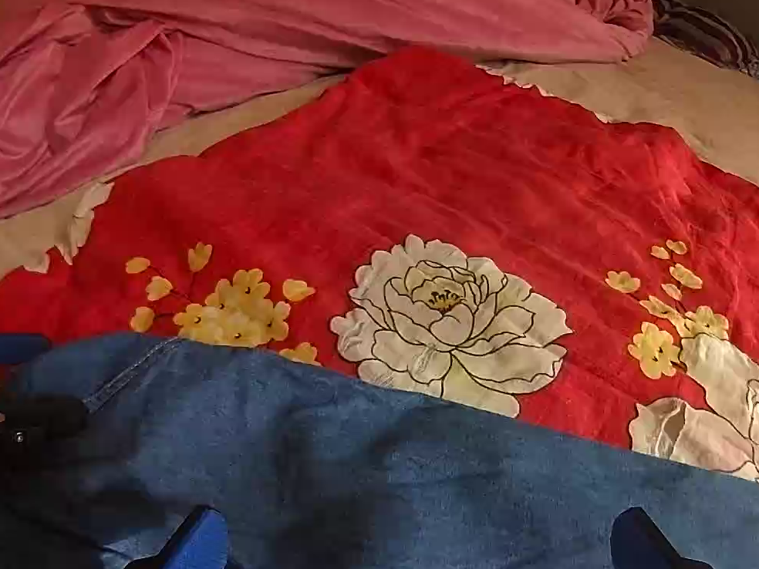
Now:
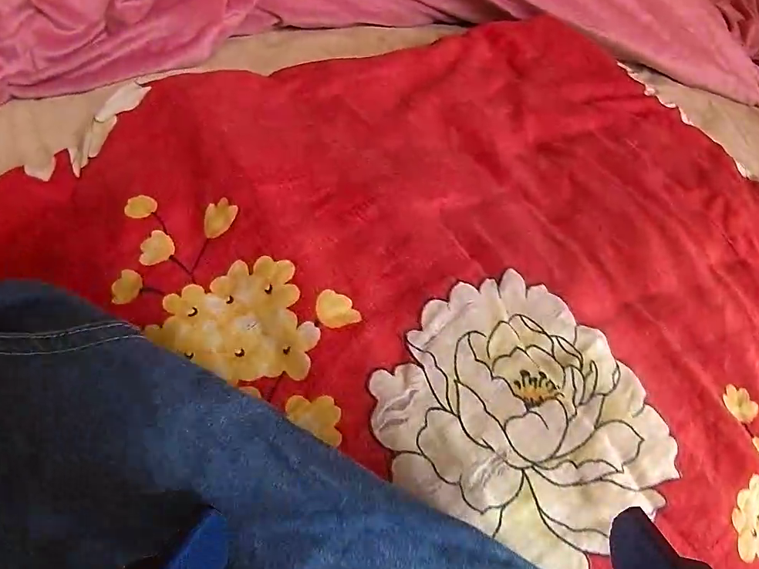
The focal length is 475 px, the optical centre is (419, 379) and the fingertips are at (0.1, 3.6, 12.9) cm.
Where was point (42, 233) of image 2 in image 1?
[60, 308]
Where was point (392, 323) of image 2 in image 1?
[337, 288]
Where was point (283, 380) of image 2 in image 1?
[272, 343]
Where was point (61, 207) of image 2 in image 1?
[66, 288]
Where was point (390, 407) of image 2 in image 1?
[348, 336]
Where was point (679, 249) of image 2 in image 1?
[550, 192]
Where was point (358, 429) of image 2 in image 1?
[330, 355]
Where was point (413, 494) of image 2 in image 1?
[378, 384]
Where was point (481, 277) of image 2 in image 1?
[390, 244]
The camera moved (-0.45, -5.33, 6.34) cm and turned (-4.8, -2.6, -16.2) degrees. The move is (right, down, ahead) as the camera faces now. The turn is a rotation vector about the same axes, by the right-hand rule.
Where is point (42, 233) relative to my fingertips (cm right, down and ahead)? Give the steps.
Same point in image 1: (60, 308)
Lens distortion: too large to triangulate
Estimated depth ≈ 17.1 cm
Right of the camera ≈ -18.7 cm
Down from the camera ≈ -7.2 cm
From the fingertips = (right, down, depth) − fingertips = (-18.7, -7.2, 17.1) − (0.1, 3.6, 12.9) = (-18.8, -10.8, 4.2) cm
Between the fingers? no
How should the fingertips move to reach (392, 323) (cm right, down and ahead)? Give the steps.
Same point in image 1: (337, 288)
Lens distortion: small
Without the rotation = (337, 288) rotated by (4.8, 2.6, 16.2) degrees = (392, 230)
Disparity in y = 230 − 323 = -93 px
Pixels from centre = 230 − 379 = -149 px
Depth = (focal length × move down − pixels from centre × move ahead) / disparity = (475 × (-5.33) − (-149) × 6.34) / (-93) = (-2531.75 − (-944.66)) / (-93) = -1587.09 / (-93) = 17.1 cm
Right of the camera = (x − centre x) × depth / focal length = (392 − 419) × 17.1 / 475 = -1.0 cm
Down from the camera = (y − centre y) × depth / focal length = (323 − 379) × 17.1 / 475 = -2.0 cm
From the fingertips = (right, down, depth) − fingertips = (-1.0, -2.0, 17.1) − (0.1, 3.6, 12.9) = (-1.1, -5.6, 4.2) cm
Between the fingers? no
